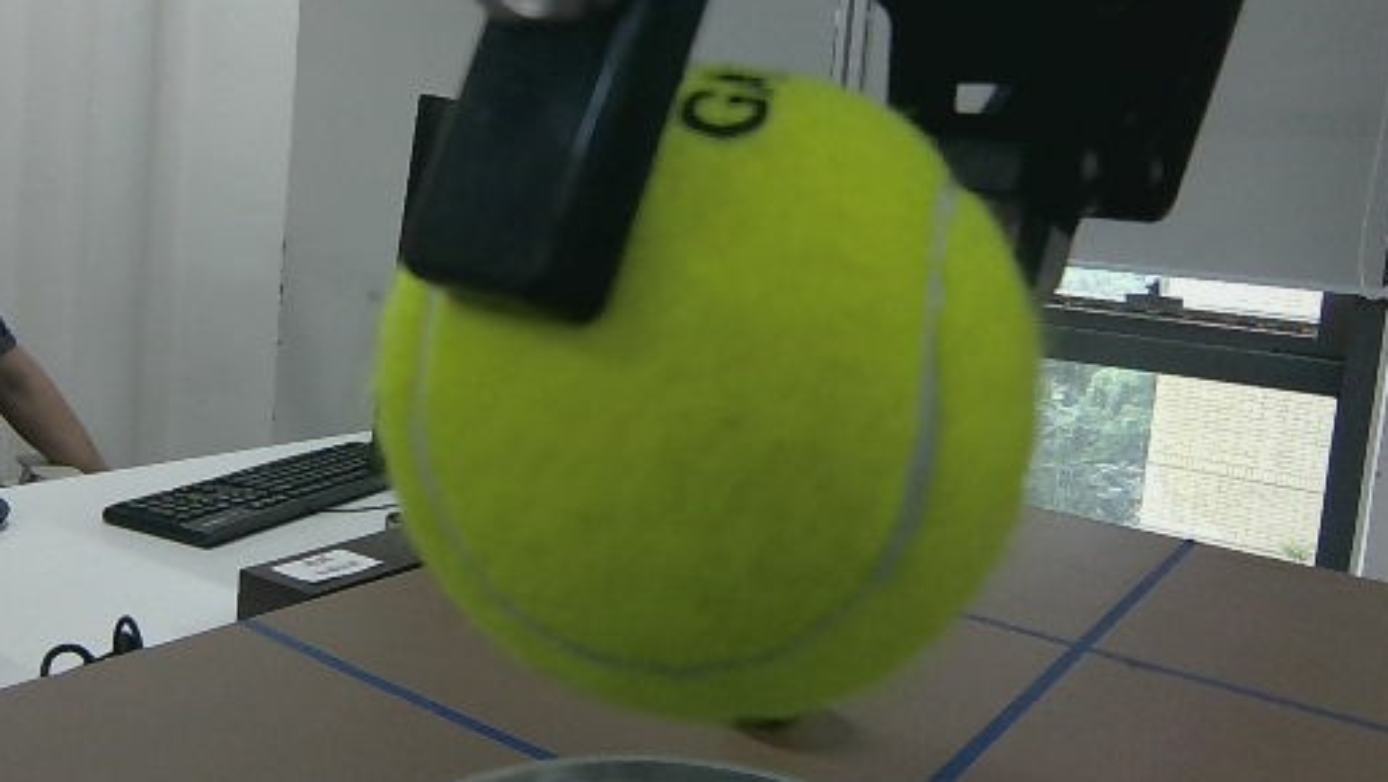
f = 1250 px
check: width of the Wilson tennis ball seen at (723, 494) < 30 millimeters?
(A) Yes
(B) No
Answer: B
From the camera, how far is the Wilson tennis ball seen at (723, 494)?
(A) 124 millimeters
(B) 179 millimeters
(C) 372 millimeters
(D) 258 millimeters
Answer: A
